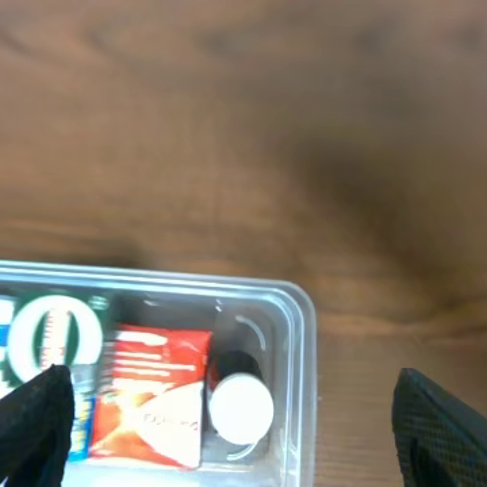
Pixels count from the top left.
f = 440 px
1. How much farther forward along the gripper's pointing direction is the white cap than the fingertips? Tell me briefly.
90 mm more.
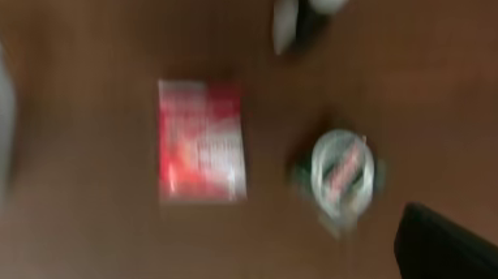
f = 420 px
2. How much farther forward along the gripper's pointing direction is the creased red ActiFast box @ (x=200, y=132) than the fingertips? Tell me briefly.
221 mm more.
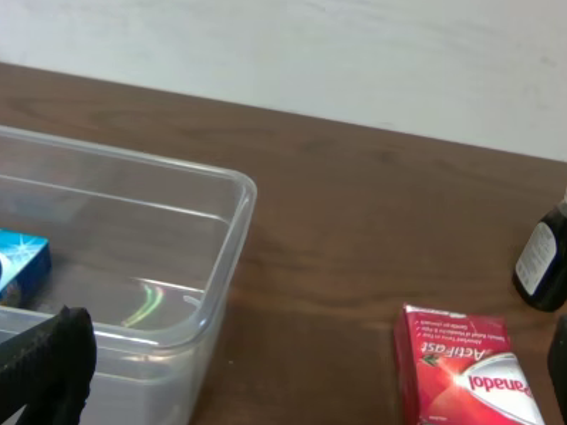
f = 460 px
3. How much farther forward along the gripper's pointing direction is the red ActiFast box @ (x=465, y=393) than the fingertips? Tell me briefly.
106 mm more.
